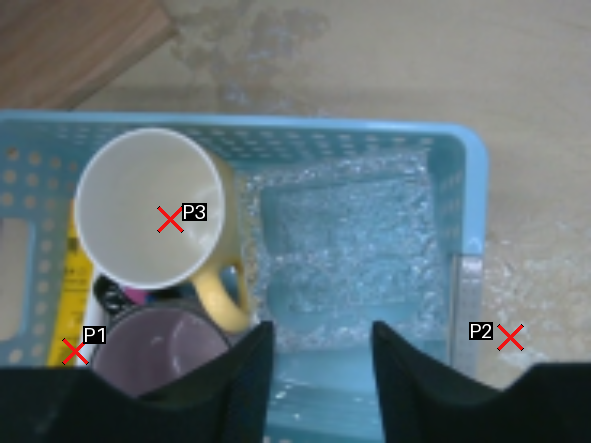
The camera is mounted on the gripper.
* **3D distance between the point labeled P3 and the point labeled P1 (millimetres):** 121
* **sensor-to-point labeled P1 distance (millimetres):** 297
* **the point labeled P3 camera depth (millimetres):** 279
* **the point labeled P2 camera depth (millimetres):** 259
